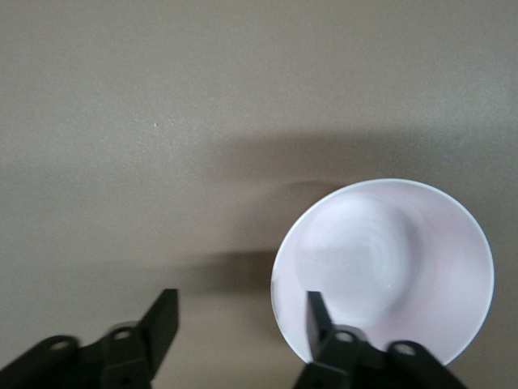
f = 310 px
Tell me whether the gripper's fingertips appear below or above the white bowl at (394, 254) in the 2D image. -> below
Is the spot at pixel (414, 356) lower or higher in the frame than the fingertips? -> lower
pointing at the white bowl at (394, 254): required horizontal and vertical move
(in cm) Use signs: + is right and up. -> (9.8, 2.1)
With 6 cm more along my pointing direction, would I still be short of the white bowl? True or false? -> false
